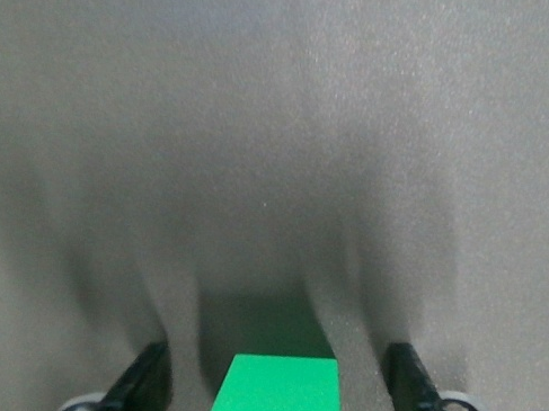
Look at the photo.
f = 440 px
1. Looking at this photo, what's the depth of the point at 324,25?
129 millimeters.
2. Looking at this photo, what's the depth of the point at 291,234?
138 millimeters.
3. Looking at this photo, what's the depth of the point at 212,264?
142 millimeters.
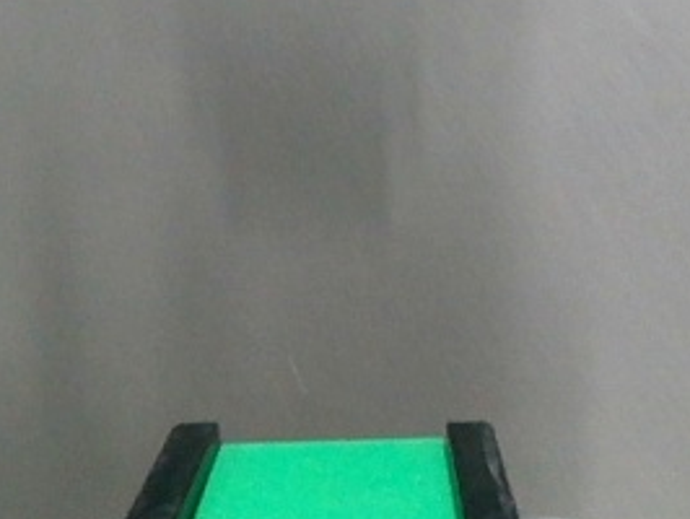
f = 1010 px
4. Looking at this photo, what's the depth of the point at 94,499?
246 millimeters.
5. Looking at this photo, what's the depth of the point at 535,387?
225 millimeters.
6. Looking at this photo, what's the depth of the point at 343,297?
227 millimeters.
